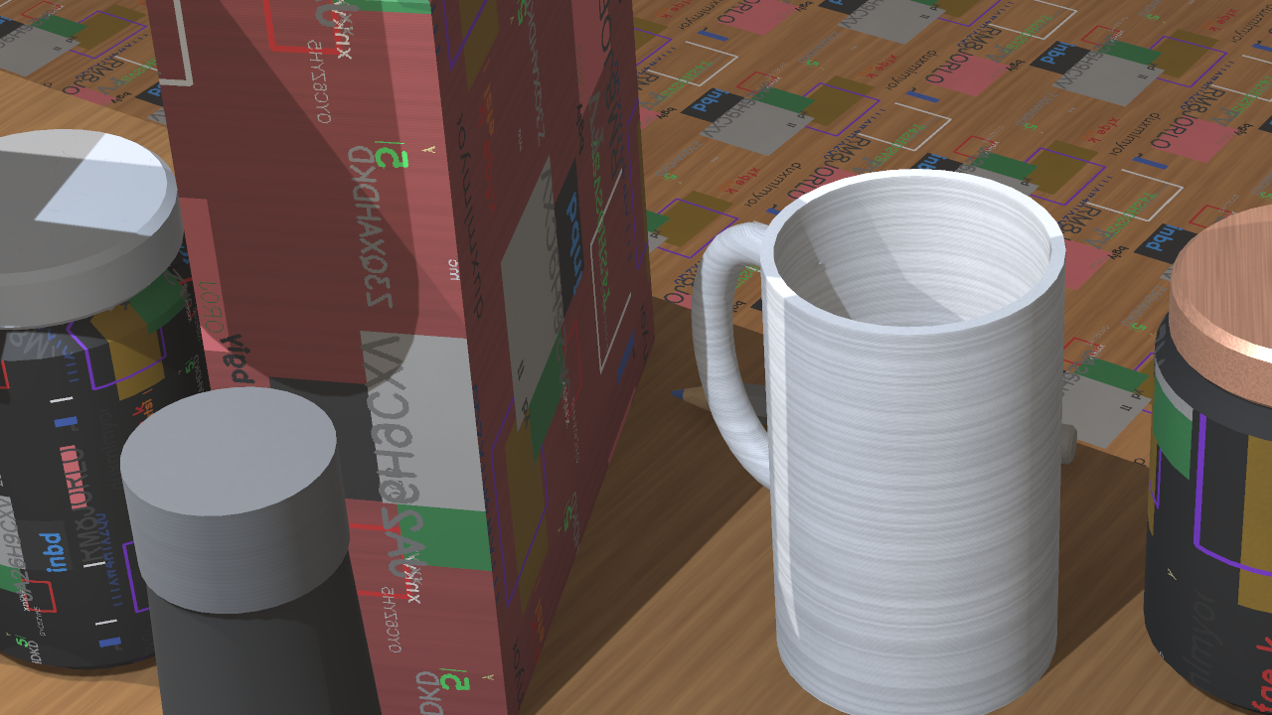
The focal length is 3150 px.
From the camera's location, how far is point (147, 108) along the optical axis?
226.4 cm

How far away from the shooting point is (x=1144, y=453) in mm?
1859

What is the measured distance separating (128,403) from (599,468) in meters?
0.138

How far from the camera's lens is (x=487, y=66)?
2.185 feet

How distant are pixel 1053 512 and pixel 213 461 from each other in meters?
0.321

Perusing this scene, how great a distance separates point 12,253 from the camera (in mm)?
700

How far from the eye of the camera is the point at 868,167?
214.0 centimetres

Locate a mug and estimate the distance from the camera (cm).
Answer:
(902, 433), 67.8 cm

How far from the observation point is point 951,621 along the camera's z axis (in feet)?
2.324

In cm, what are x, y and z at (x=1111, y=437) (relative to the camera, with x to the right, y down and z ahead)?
(28.2, 4.8, 187.3)

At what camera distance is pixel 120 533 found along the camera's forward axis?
732 mm

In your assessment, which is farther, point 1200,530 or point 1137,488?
point 1137,488

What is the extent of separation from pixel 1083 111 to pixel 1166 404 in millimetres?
1513

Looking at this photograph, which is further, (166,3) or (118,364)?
(118,364)

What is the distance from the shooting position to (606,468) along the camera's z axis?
2.660 feet

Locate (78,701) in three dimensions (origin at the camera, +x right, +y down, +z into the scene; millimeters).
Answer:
(-133, 82, 750)

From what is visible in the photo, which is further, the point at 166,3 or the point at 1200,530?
the point at 1200,530

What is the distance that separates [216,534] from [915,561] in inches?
11.72
